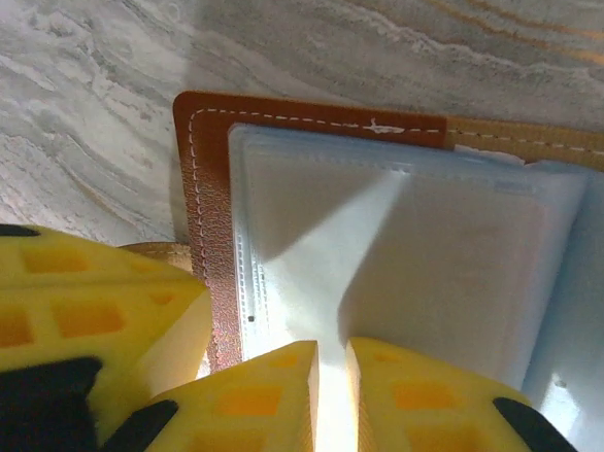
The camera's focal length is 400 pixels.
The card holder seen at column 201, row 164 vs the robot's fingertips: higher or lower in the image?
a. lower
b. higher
b
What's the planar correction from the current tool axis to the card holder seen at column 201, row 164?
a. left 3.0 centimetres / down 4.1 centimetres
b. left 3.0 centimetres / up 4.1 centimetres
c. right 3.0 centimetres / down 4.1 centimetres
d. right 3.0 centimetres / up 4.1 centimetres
b
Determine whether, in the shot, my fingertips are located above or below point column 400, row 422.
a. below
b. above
b
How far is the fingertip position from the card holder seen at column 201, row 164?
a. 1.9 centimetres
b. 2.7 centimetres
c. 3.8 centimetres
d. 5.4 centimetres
d
